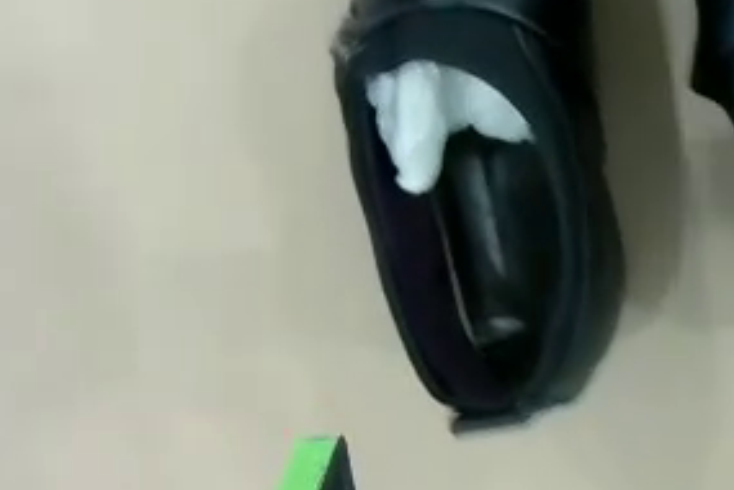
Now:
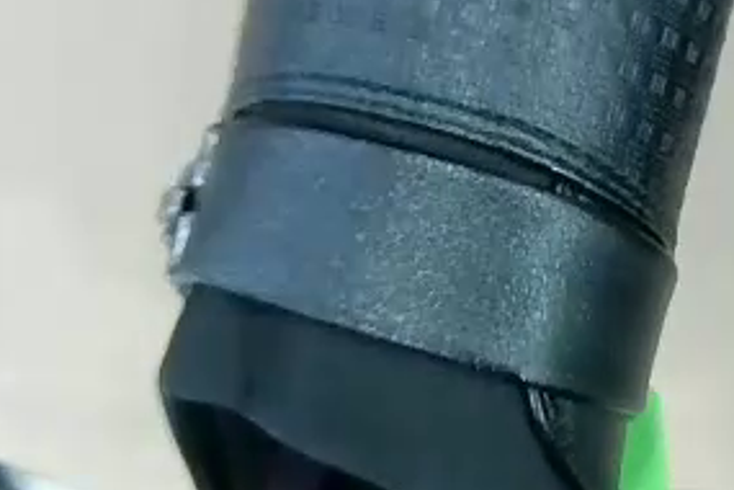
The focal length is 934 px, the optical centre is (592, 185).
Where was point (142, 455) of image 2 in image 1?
out of view
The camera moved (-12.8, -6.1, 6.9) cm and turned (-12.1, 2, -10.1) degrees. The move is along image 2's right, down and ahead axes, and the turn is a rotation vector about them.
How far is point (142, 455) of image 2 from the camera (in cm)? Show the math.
Match in image 1: out of view, so can't triangulate
Estimated depth ~ 38.5 cm
